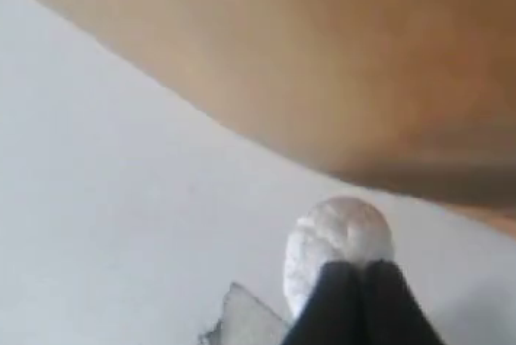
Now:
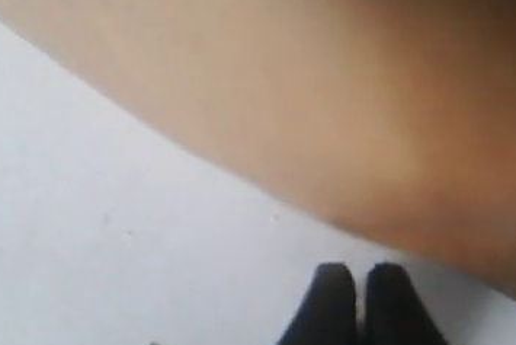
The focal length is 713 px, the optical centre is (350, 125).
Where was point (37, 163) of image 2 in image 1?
[138, 152]
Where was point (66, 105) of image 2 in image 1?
[156, 107]
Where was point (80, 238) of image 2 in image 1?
[174, 206]
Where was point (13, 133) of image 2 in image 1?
[119, 130]
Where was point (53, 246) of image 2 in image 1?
[154, 214]
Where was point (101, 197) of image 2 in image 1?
[187, 175]
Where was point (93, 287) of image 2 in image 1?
[186, 243]
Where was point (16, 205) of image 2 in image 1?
[125, 185]
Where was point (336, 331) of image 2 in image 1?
on the gripper
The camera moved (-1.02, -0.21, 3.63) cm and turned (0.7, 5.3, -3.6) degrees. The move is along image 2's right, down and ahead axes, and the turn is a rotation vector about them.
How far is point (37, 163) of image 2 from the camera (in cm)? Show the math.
Match in image 1: (138, 152)
Lens distortion: small
Without the rotation = (138, 152) rotated by (-0.7, -5.3, 3.6) degrees = (62, 146)
Shift in x = 62 - 37 = 25 px
Pixels from centre = 62 - 350 = -288 px
Depth = (focal length * move right - pixels from centre * move ahead) / shift = (713 * (-1.02) - (-288) * 3.63) / 25 = (-727.26 - (-1045.44)) / 25 = 318.18 / 25 = 12.7 cm
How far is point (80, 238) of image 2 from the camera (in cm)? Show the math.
Match in image 1: (174, 206)
Lens distortion: small
Without the rotation = (174, 206) rotated by (-0.7, -5.3, 3.6) degrees = (97, 204)
Shift in y = 204 - 238 = -34 px
Pixels from centre = 204 - 125 = 79 px
Depth = (focal length * move down - pixels from centre * move ahead) / shift = (713 * (-0.21) - 79 * 3.63) / (-34) = (-149.73 - 286.77) / (-34) = -436.5 / (-34) = 12.8 cm
